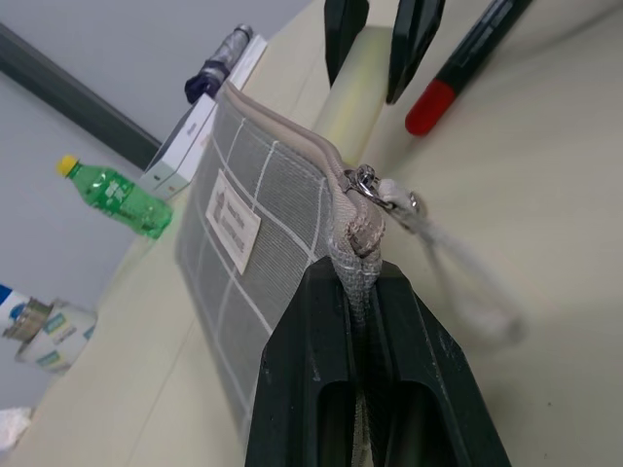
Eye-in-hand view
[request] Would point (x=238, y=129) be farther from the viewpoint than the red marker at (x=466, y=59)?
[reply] no
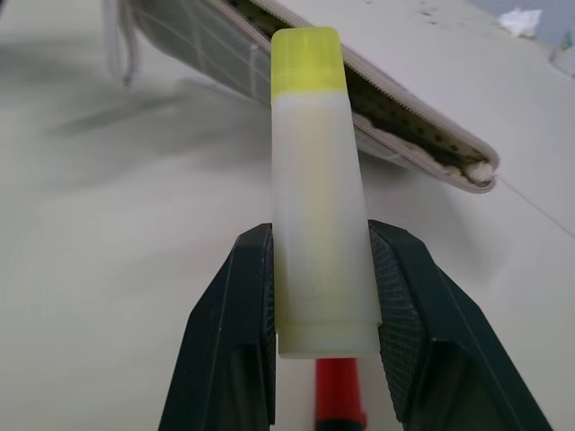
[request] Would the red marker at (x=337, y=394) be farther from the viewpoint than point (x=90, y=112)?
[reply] no
